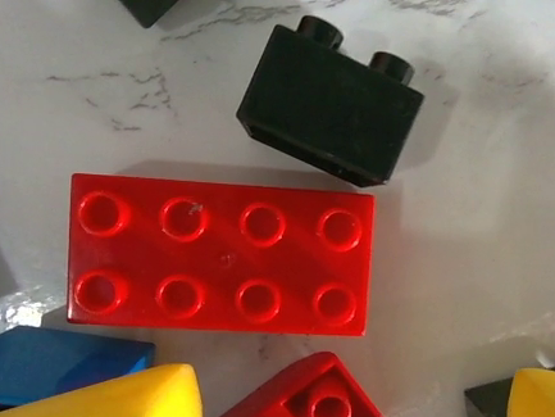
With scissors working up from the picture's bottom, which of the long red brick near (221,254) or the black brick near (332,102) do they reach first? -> The long red brick.
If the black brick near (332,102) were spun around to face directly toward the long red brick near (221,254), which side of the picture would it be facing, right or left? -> Left.
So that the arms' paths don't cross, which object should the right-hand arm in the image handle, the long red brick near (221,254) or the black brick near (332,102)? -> The black brick.
